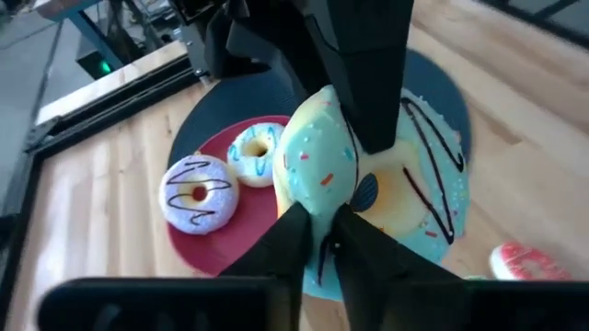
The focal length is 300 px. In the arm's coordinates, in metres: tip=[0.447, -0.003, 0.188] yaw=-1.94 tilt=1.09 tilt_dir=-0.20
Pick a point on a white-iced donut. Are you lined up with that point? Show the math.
White-iced donut: at (199, 192)
Where the gripper would land if lowered straight down: (324, 220)
Offset right in the picture ≈ -0.155 m
Offset up in the picture ≈ 0.127 m
Picture right, in the arm's axes = (cos(yaw), sin(yaw)) = (cos(-1.94), sin(-1.94)) = (-0.361, -0.933)
Picture up, in the arm's axes = (-sin(yaw), cos(yaw)) = (0.933, -0.361)
Move = offset right × picture right + offset up × picture up = -0.155 × (-0.361, -0.933) + 0.127 × (0.933, -0.361) = (0.174, 0.099) m
Target = tip + move = (0.447, -0.003) + (0.174, 0.099) = (0.621, 0.096) m
Distance to move = √(0.174² + 0.099²) = 0.200 m
Lined up (within 0.02 m)? 0.200 ≥ 0.02, so no
